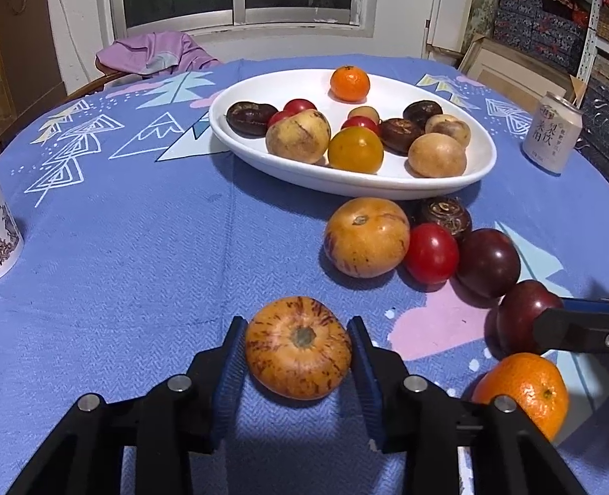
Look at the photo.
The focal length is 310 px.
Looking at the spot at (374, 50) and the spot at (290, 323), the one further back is the spot at (374, 50).
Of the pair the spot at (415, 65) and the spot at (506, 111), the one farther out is the spot at (415, 65).
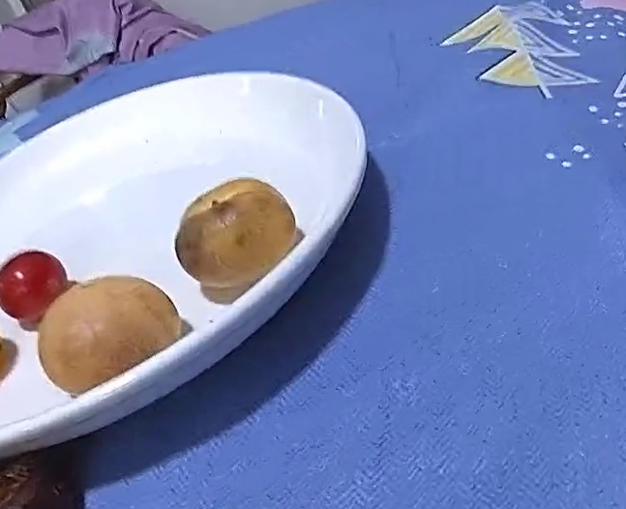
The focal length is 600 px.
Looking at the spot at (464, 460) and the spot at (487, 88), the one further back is the spot at (487, 88).
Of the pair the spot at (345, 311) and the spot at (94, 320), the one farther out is the spot at (345, 311).
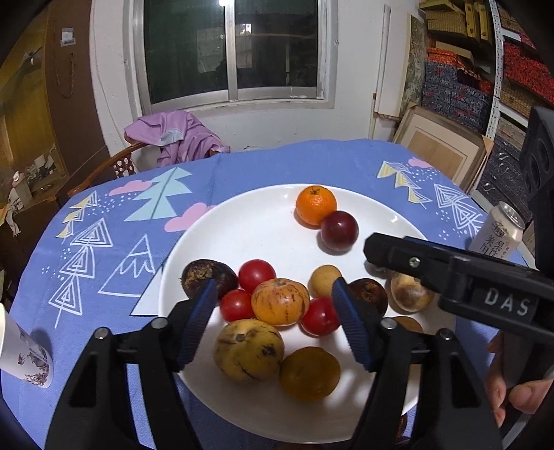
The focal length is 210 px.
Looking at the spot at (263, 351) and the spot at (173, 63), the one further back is the spot at (173, 63).
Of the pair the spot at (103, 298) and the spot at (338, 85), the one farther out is the spot at (338, 85).
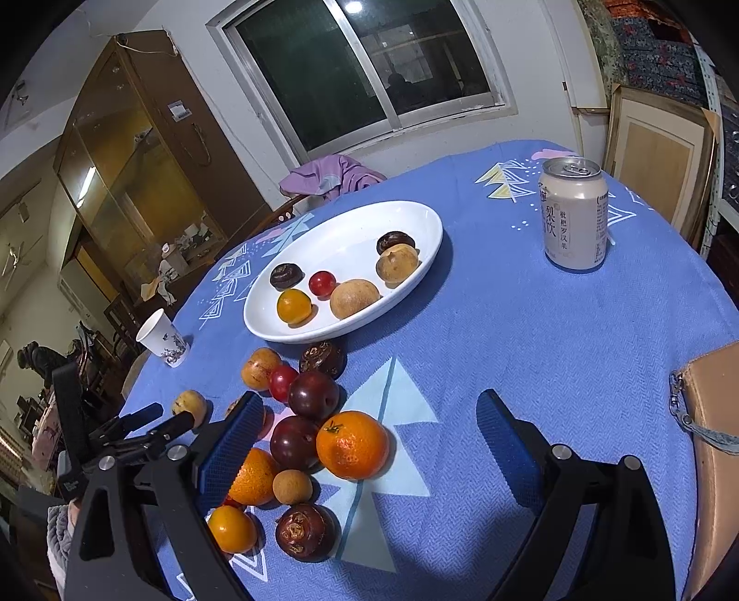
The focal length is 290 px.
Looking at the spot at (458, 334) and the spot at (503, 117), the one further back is the spot at (503, 117).
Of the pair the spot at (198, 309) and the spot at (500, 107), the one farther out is the spot at (500, 107).
